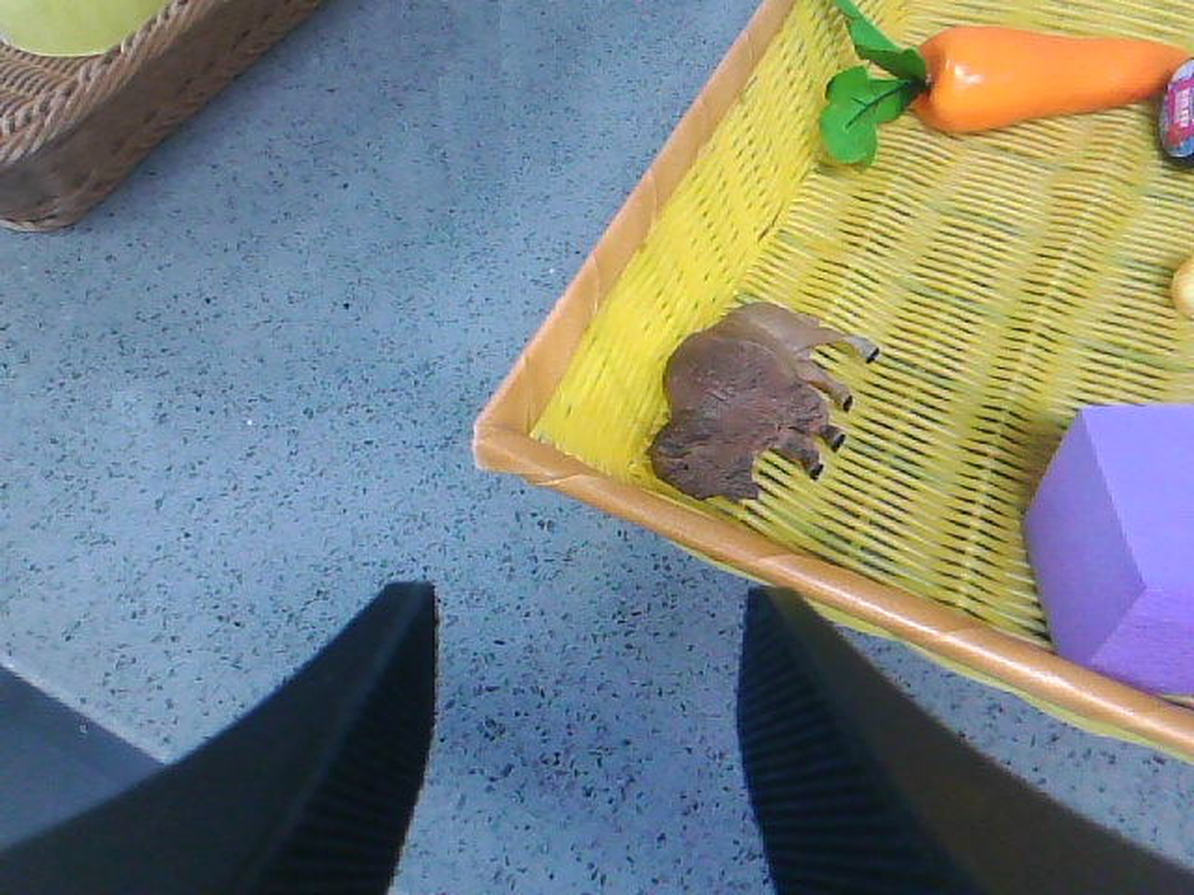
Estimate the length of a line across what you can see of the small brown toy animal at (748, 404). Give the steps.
True span ≈ 6.1 cm
Opposite edges: (664, 372), (841, 441)
Span in the image = √((841 - 664)² + (441 - 372)²) = 190 px
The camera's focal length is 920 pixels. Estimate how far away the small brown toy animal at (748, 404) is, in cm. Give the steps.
Distance = focal length × true span / span in the image = 920 × 6.1 / 190 = 29.5 cm
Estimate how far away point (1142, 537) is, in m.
0.23
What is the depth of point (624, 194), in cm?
40.5
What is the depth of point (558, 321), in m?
0.26
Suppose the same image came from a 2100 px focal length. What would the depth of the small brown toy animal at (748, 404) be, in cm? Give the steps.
Distance = focal length × true span / span in the image = 2100 × 6.1 / 190 = 67.4 cm
